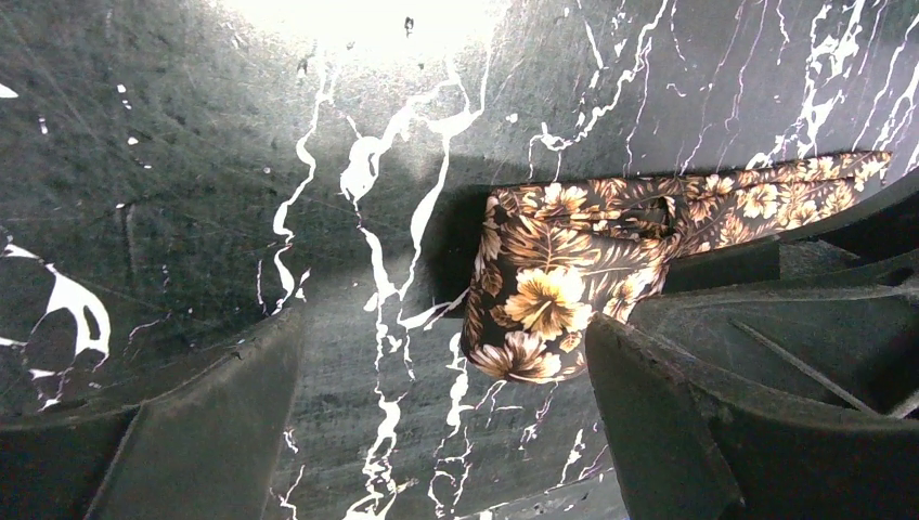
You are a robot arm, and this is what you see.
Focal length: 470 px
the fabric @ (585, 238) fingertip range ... 2.1 inches
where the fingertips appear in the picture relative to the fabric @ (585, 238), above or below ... below
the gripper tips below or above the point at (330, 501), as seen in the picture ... above
